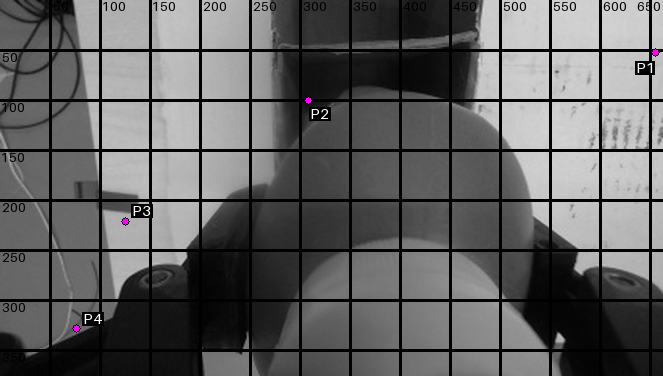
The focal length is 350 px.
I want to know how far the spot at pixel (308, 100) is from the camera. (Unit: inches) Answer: 13.3
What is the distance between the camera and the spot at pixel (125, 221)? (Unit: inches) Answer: 14.9
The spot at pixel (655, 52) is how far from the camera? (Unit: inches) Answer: 12.9
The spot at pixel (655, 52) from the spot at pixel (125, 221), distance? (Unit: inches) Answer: 21.9
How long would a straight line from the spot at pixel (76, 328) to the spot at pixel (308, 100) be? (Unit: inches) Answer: 54.0
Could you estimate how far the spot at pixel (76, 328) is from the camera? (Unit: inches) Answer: 48.0
